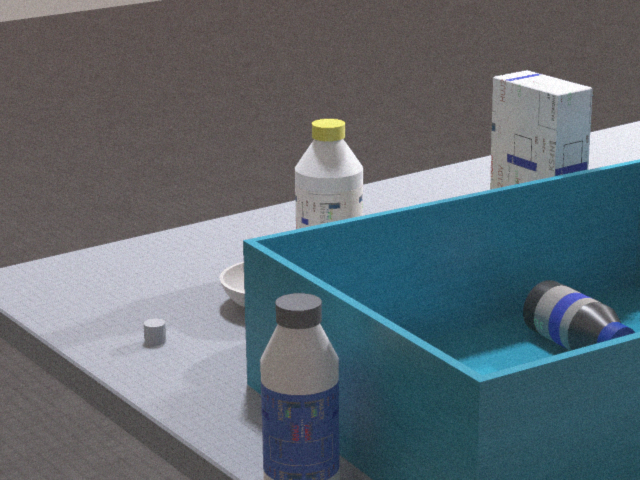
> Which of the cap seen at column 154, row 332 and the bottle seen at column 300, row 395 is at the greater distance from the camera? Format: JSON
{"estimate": "cap"}
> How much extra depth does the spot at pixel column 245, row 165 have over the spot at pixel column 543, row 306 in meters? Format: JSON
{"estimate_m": 2.72}
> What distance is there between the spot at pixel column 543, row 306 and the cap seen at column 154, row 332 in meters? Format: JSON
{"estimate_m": 0.32}
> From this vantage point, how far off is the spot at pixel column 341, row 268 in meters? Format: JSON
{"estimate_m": 1.20}
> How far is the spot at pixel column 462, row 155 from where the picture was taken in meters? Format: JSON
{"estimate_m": 4.02}
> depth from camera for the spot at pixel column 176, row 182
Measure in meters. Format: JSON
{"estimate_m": 3.82}
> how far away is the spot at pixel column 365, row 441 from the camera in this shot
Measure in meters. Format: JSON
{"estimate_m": 1.04}
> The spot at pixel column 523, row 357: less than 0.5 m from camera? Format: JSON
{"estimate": false}
